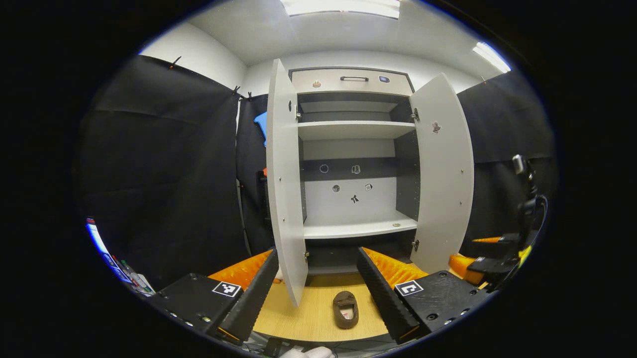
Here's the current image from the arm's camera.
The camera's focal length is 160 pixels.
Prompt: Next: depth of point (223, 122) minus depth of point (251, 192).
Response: About -0.241 meters.

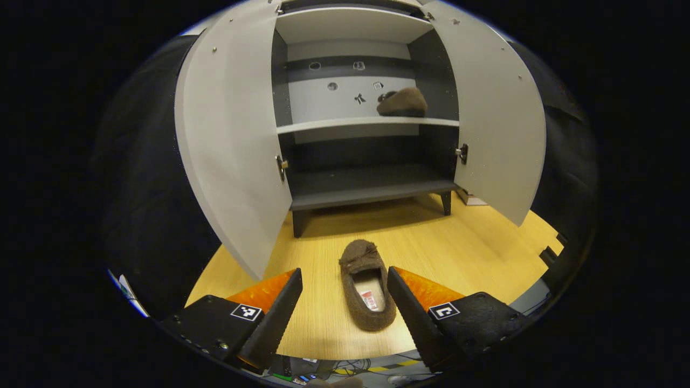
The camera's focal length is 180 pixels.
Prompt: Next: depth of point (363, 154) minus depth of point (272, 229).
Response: About 0.349 meters.

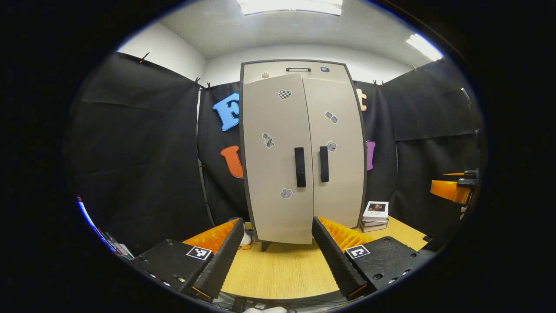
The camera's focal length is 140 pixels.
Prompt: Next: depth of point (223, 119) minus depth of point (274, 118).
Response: About 0.676 meters.

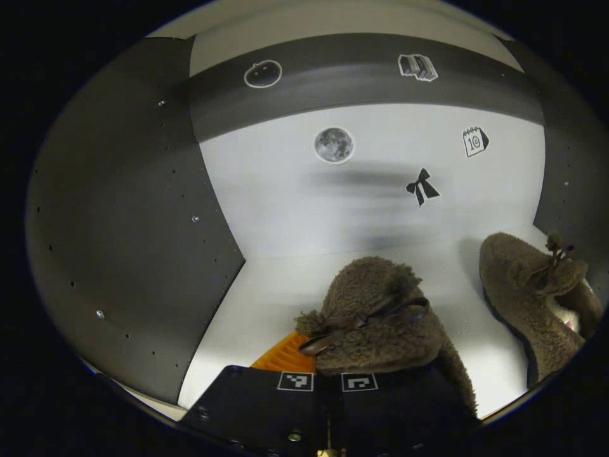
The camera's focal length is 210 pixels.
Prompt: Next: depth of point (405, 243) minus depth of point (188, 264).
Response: About 0.046 meters.

